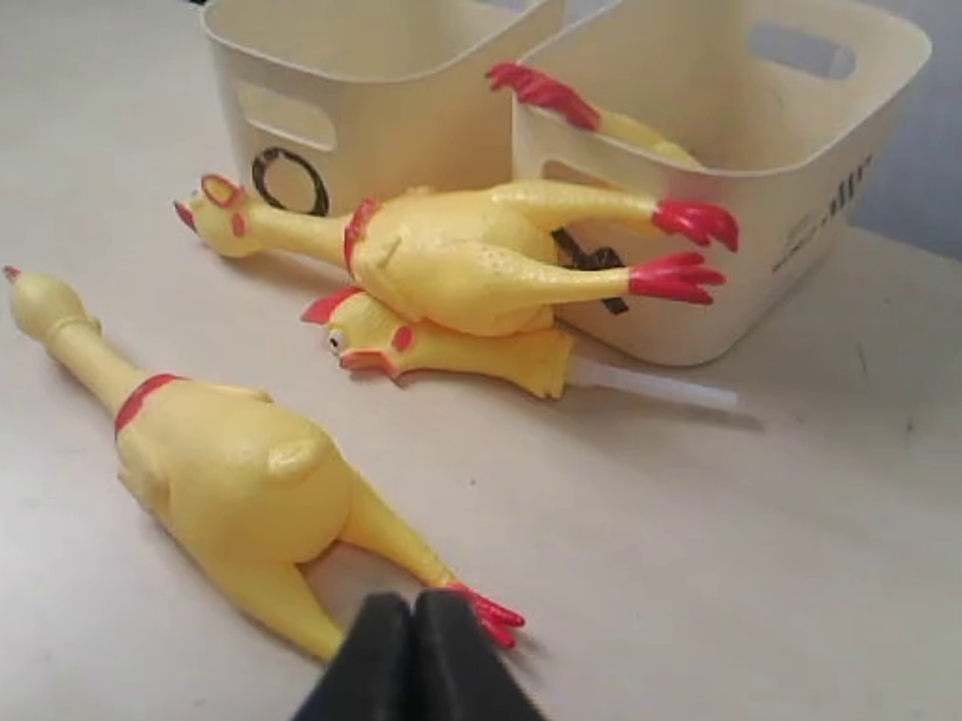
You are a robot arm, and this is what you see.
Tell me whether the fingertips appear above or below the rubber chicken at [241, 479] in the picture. below
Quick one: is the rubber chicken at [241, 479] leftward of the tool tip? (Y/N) Y
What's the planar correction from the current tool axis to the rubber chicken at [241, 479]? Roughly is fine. 7 cm to the left and 10 cm down
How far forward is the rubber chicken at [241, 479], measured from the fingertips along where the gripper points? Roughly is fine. 27 cm
